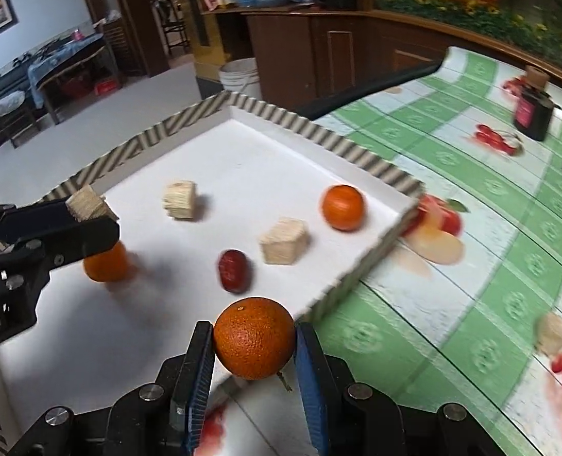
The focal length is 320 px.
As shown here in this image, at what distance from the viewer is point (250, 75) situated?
1671 millimetres

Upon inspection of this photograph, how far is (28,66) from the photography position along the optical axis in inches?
115.33

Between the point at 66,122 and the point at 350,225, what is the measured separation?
3545mm

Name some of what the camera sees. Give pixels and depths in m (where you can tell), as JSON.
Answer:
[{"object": "red date", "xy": [232, 269], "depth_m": 0.188}, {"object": "beige chunk", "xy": [552, 332]}, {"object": "orange", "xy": [254, 337], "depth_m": 0.103}, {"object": "dark jar", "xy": [533, 112]}, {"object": "tray", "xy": [282, 143], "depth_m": 0.292}, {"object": "green checked tablecloth", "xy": [478, 257], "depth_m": 0.203}]

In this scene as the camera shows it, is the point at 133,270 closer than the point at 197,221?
Yes

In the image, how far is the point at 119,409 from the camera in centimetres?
6.2

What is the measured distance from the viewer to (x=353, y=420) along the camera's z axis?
0.227ft

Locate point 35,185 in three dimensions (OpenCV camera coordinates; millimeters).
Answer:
(-1848, -368, 1881)

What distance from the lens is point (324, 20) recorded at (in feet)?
3.75

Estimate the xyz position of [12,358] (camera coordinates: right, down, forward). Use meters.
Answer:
(-0.200, 0.095, 0.159)

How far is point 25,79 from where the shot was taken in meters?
2.81

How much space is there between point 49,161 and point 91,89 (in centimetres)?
160.3

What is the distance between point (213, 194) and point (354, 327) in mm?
154

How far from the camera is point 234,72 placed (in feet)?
5.61

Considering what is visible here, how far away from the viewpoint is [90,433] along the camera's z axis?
0.185ft

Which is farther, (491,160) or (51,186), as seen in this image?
(51,186)

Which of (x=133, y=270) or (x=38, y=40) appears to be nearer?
(x=133, y=270)

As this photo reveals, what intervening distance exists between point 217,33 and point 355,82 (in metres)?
0.98
